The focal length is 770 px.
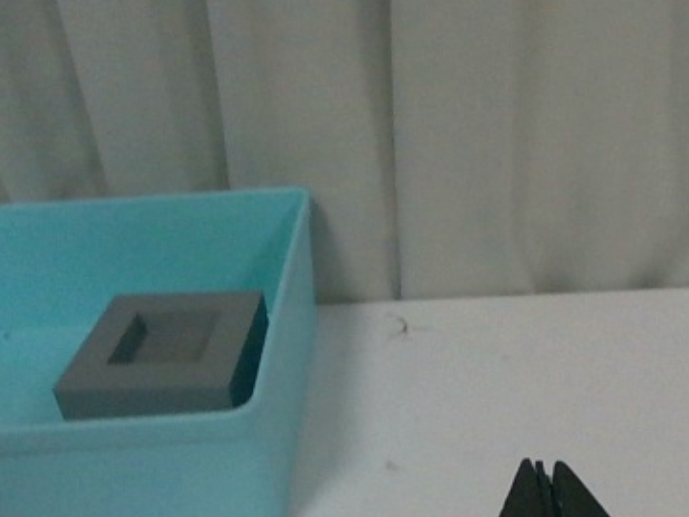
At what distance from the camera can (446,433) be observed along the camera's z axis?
45.9 cm

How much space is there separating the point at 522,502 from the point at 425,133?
439mm

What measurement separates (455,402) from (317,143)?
0.196 meters

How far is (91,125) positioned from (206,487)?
0.287 m

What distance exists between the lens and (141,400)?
39.6 centimetres

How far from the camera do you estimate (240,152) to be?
534 millimetres

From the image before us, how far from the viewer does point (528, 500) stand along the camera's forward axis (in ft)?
0.276

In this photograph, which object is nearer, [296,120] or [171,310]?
[171,310]

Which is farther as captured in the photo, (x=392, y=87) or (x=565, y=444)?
(x=392, y=87)

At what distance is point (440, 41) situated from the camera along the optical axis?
0.472 metres

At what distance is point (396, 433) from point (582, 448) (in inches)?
4.45

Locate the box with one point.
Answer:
(70,491)

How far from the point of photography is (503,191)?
1.737 ft

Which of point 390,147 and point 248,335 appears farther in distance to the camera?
point 390,147

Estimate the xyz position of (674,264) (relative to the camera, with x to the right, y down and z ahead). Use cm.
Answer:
(25.4, 0.4, 56.3)

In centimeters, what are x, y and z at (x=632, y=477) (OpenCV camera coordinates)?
(16.4, 12.5, 41.2)

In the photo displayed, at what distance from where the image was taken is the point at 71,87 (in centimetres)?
53.2

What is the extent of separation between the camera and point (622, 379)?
1.584 ft
